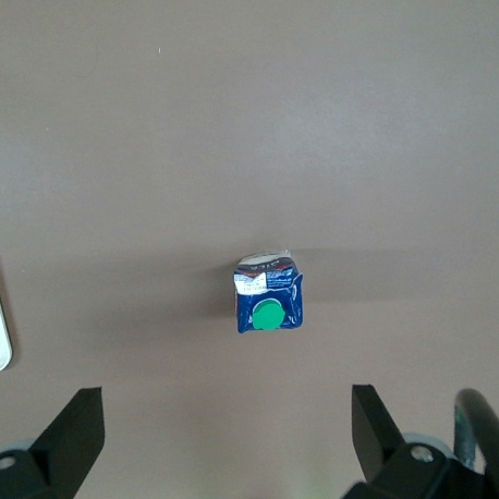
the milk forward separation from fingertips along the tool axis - 27 cm
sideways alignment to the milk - 3 cm right
